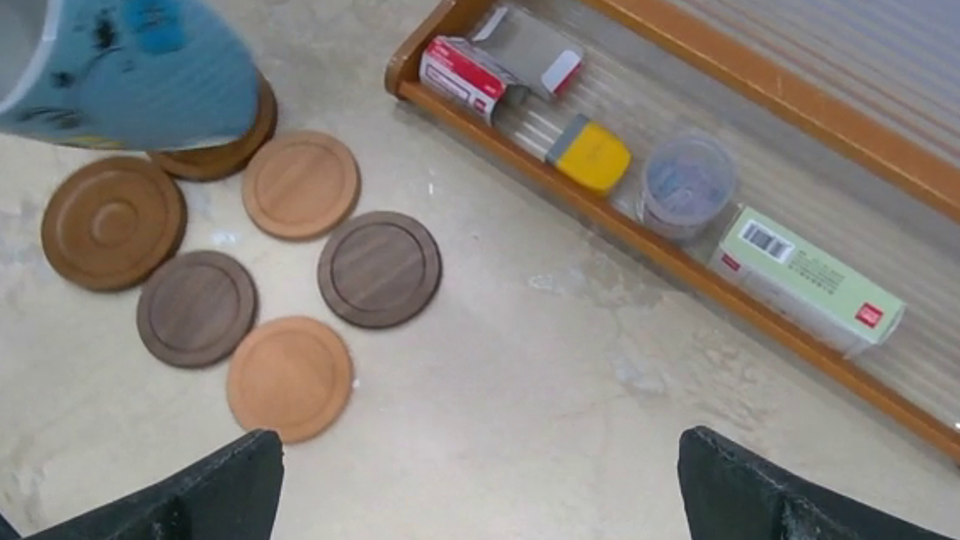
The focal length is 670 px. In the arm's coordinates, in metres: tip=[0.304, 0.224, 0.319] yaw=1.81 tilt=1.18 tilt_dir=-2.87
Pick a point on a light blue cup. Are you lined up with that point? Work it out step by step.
Light blue cup: pixel (92, 51)
Where the gripper would land if lowered straight down: (515, 520)
Offset right in the picture ≈ -0.126 m
Offset up in the picture ≈ 0.130 m
Picture right, in the arm's axes = (cos(yaw), sin(yaw)) = (cos(1.81), sin(1.81)) = (-0.237, 0.972)
Picture up, in the arm's axes = (-sin(yaw), cos(yaw)) = (-0.972, -0.237)
Move = offset right × picture right + offset up × picture up = -0.126 × (-0.237, 0.972) + 0.130 × (-0.972, -0.237) = (-0.096, -0.153) m
New position = tip + move = (0.304, 0.224) + (-0.096, -0.153) = (0.208, 0.071) m
Distance to move = √((-0.096)² + (-0.153)²) = 0.181 m
Lined up (within 0.02 m)? 0.181 ≥ 0.02, so no
